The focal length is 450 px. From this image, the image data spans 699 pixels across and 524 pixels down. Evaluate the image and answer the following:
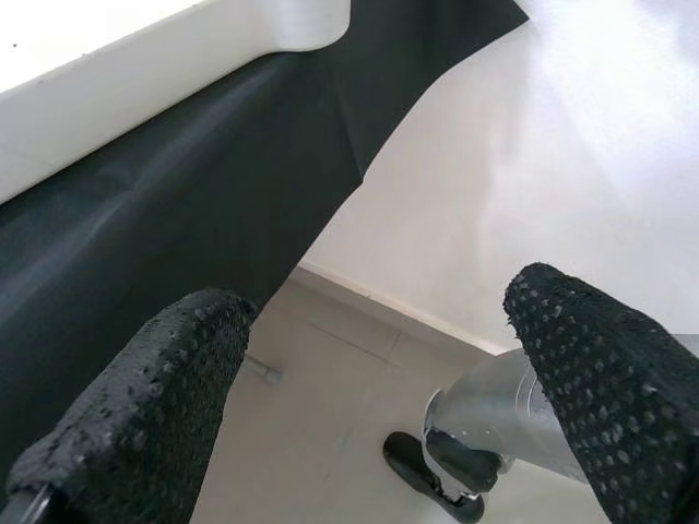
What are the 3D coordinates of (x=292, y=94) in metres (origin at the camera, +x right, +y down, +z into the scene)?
(-0.031, -0.083, 0.226)

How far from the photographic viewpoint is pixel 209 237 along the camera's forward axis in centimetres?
20.5

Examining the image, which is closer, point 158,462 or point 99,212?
point 158,462

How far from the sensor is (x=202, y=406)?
76 millimetres

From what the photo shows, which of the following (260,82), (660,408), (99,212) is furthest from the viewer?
(260,82)

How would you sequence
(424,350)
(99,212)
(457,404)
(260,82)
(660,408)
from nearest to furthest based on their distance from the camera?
(660,408), (99,212), (260,82), (457,404), (424,350)

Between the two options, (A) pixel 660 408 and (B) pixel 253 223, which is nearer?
(A) pixel 660 408

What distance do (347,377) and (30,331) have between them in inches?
28.87

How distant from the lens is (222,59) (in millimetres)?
200

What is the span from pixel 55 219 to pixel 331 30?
5.91 inches

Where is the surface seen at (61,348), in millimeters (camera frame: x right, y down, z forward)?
(-101, 31, 155)

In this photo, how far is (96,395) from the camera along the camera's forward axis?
61 millimetres

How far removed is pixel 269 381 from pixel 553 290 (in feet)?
2.67

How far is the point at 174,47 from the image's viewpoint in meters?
0.18

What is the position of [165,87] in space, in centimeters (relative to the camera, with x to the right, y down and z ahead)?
(-7.9, -7.2, 18.7)

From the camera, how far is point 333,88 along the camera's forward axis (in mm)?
253

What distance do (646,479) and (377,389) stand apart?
80.3cm

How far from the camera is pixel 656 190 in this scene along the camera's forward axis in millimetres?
455

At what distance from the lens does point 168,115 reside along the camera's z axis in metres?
0.20

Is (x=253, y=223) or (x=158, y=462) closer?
(x=158, y=462)

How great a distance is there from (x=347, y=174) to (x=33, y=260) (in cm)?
18.6

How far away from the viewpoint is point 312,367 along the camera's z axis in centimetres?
85.4

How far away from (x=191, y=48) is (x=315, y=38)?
0.06 meters
